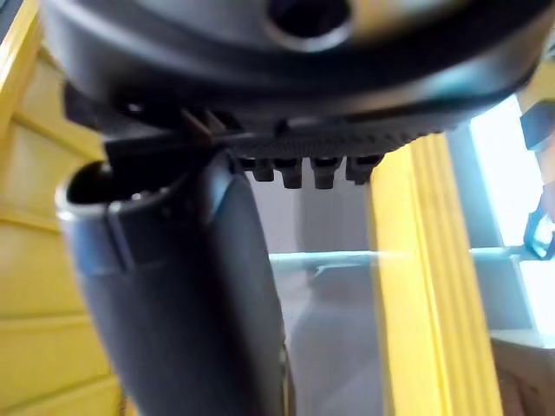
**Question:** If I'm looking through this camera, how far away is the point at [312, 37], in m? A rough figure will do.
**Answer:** 0.04

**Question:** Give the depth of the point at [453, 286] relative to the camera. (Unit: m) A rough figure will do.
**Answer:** 0.25

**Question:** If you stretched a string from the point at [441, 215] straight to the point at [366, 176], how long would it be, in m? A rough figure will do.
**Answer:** 0.19

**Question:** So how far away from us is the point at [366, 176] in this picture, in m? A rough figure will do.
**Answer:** 0.13

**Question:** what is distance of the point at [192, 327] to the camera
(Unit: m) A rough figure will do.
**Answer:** 0.05

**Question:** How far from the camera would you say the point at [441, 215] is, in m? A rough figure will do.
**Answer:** 0.27

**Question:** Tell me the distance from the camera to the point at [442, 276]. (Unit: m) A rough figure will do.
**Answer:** 0.25

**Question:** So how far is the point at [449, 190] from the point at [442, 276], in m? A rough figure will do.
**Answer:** 0.09

